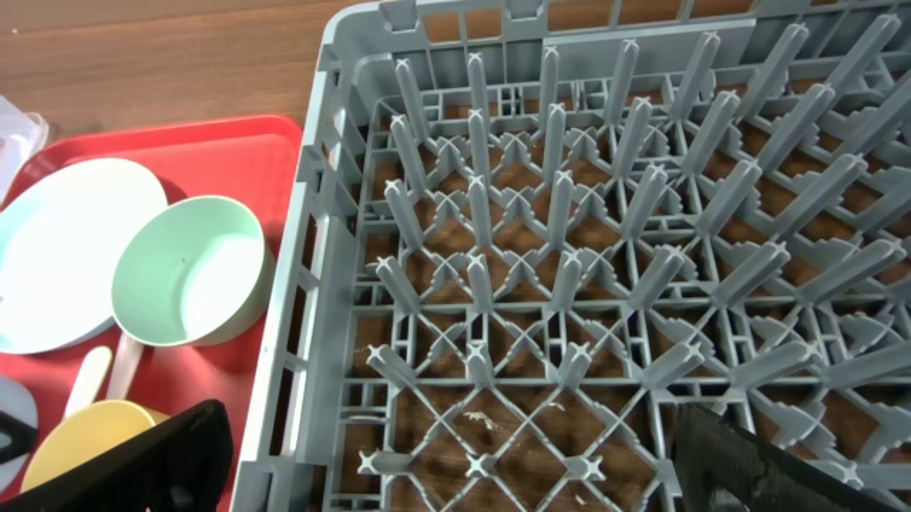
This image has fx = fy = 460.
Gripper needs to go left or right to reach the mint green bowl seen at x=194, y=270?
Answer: Left.
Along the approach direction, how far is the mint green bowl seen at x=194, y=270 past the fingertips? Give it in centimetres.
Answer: 26.5 centimeters.
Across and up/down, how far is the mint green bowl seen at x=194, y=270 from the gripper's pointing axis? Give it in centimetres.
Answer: Left: 21.3 centimeters, down: 9.8 centimeters.
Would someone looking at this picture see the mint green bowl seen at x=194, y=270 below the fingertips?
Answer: No.
